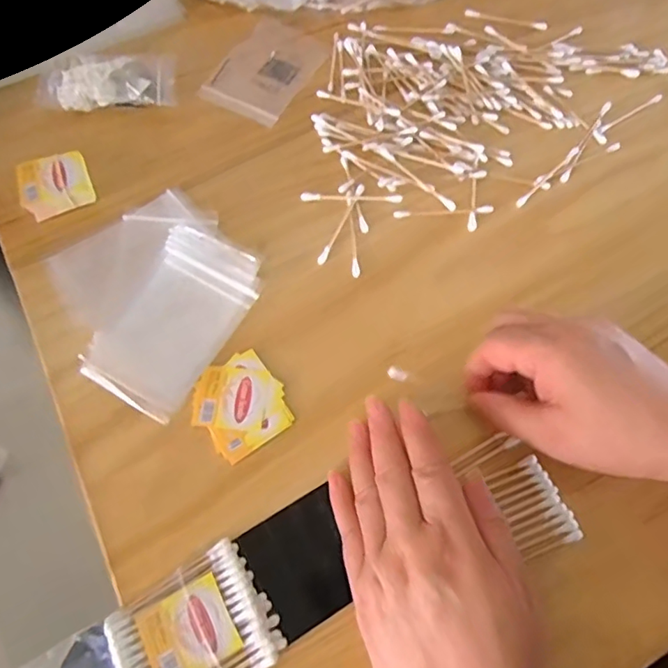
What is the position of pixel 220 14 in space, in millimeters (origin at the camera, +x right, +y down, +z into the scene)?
(-103, -290, 487)

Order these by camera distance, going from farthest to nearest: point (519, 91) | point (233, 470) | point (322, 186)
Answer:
point (519, 91), point (322, 186), point (233, 470)

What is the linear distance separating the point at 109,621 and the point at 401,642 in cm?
15.0

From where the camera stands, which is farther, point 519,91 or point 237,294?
point 519,91

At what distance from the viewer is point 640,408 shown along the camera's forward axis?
0.257 meters

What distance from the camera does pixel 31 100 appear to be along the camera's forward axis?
41.9 centimetres

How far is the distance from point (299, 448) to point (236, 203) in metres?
0.186

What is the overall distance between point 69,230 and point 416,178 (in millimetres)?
254

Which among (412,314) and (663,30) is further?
(663,30)

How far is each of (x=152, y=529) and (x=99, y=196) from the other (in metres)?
0.240

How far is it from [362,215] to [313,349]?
0.112 meters

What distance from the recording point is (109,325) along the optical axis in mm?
354

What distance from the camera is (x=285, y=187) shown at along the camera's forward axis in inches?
15.91

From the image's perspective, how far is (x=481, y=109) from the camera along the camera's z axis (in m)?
0.436

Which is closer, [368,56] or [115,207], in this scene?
[115,207]

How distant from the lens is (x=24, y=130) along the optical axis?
0.412 meters

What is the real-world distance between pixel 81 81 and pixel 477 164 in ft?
1.019

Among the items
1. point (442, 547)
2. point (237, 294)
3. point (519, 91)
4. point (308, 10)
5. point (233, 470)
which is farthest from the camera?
point (308, 10)

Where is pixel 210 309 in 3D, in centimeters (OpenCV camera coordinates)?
(-8.2, -1.6, 35.6)

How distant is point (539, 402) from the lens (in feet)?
0.955

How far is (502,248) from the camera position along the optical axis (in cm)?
39.0

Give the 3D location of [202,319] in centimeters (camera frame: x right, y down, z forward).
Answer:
(-8.7, -1.0, 35.4)

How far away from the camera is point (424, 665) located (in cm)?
23.8
